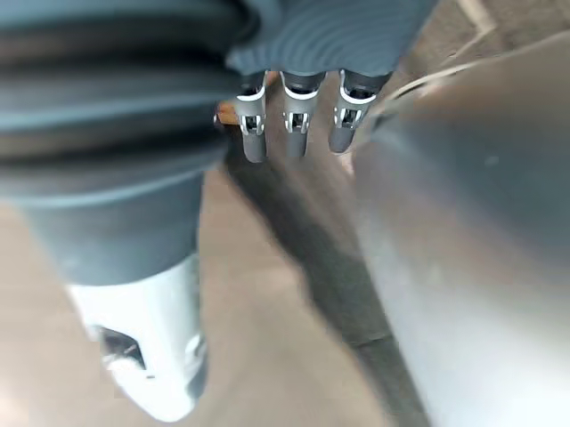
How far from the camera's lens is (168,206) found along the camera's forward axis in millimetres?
66

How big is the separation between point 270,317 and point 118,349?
361 mm

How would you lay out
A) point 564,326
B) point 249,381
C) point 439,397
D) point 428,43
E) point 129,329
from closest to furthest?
point 129,329 < point 564,326 < point 439,397 < point 249,381 < point 428,43

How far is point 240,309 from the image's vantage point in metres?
0.395

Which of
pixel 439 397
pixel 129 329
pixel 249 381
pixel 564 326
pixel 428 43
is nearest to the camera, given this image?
pixel 129 329

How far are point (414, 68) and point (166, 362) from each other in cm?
64.0

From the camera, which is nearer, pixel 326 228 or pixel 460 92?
pixel 460 92

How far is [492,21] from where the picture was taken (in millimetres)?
464

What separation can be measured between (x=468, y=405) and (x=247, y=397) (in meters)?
0.275

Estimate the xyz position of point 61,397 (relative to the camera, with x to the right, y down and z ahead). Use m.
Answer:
(-0.198, 0.160, 0.243)

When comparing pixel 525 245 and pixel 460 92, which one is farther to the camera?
pixel 460 92

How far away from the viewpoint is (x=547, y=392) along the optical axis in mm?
105

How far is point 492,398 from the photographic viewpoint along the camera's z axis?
4.77 inches

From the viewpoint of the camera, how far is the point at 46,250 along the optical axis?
0.215ft

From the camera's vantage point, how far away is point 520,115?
0.439ft

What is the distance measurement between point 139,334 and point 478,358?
0.148 meters

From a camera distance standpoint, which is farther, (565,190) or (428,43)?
(428,43)

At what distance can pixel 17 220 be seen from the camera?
11.50 inches

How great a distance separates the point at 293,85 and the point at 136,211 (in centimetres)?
9.7

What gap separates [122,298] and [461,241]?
0.155 meters

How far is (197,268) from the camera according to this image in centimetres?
8.8

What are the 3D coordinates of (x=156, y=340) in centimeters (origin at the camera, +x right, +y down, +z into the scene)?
(-3.7, 3.6, 8.3)

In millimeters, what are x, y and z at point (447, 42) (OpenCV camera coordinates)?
(316, -337, 497)
